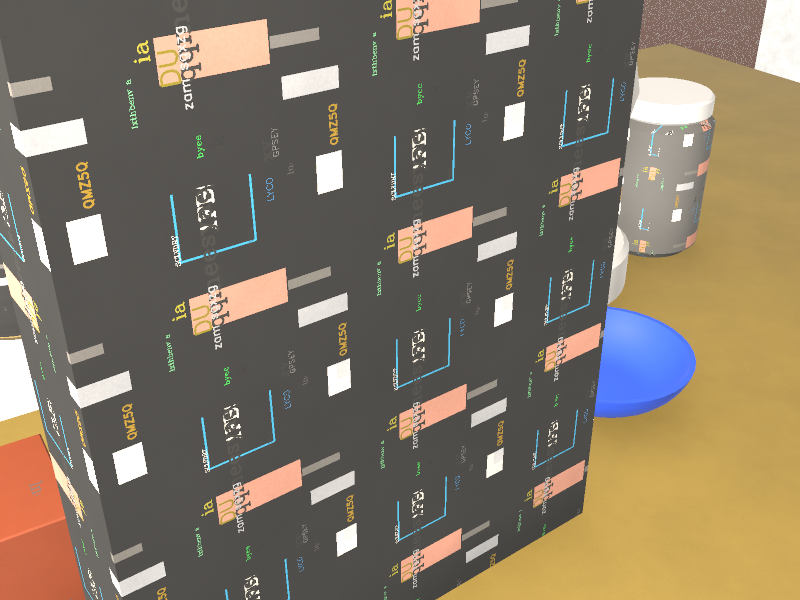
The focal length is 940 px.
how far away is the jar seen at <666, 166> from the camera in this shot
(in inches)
It's about 26 inches away.
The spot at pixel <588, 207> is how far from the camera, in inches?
Its depth is about 15 inches.
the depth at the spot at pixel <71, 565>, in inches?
Close to 16 inches.
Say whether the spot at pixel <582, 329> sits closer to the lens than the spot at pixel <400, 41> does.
Nope
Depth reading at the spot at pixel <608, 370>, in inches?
Around 23 inches.
